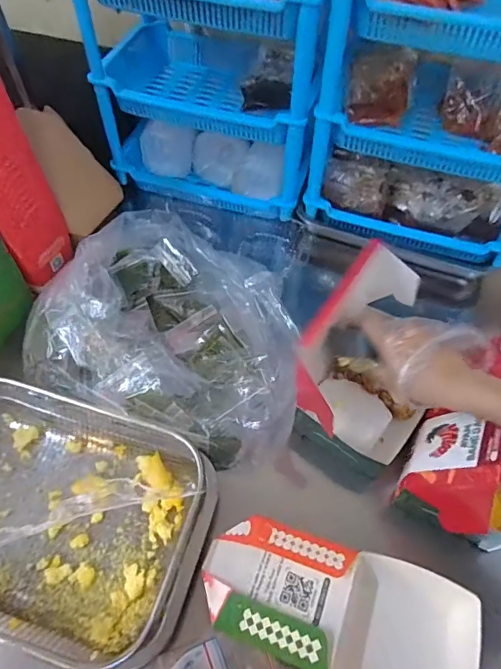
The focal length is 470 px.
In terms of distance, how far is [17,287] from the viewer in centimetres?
65.1

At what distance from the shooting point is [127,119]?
2.286 feet

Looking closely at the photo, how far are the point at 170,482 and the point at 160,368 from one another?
122 millimetres

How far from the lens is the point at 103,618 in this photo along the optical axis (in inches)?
17.58

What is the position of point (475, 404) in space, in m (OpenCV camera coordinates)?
(0.194, 0.060, 0.405)

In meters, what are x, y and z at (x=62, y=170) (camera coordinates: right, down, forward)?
(-0.273, -0.237, 0.682)

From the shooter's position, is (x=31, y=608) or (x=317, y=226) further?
(x=317, y=226)

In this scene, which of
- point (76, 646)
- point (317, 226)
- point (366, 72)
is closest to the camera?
point (76, 646)

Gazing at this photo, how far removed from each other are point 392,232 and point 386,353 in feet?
0.887

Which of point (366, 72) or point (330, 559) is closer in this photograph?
point (330, 559)

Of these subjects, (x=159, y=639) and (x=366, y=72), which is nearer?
(x=159, y=639)

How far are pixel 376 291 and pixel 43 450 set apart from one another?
0.427 meters

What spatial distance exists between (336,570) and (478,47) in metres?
0.530

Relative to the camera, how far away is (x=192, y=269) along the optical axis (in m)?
0.649

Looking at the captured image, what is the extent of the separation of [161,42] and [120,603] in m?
0.773

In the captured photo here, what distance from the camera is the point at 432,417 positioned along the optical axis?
0.508 m

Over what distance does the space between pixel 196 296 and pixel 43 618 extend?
0.392 metres

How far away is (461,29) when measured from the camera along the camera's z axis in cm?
46.2

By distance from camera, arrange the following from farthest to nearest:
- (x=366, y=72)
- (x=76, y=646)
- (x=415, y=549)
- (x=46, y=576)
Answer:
(x=366, y=72)
(x=415, y=549)
(x=46, y=576)
(x=76, y=646)

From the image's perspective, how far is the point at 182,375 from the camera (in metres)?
0.527

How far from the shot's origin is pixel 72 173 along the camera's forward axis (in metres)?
0.692

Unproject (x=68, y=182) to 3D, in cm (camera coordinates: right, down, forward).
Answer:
(-26.6, -22.3, 69.1)

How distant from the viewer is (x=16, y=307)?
0.661 m
